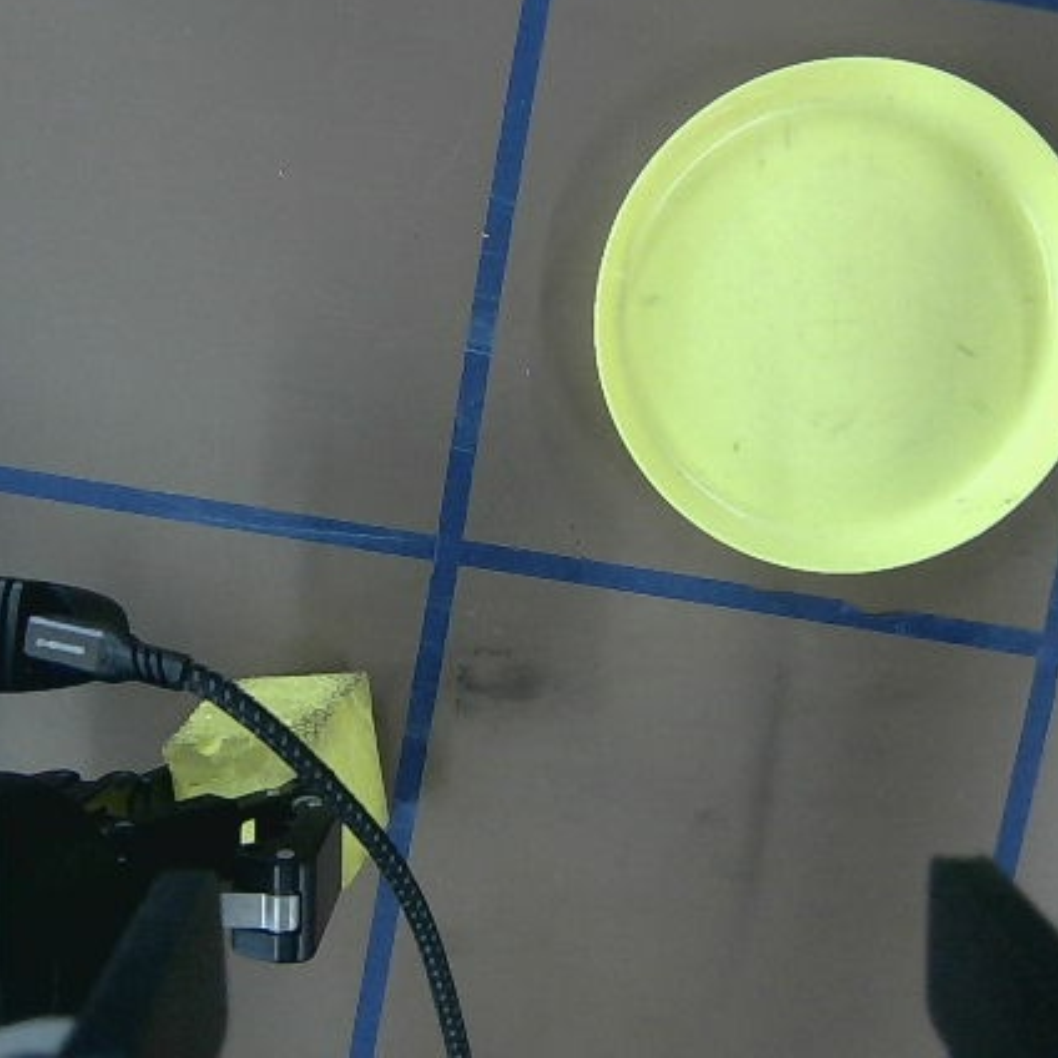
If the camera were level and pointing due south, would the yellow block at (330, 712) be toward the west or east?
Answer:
east
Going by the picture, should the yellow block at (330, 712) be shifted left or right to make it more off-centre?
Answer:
left
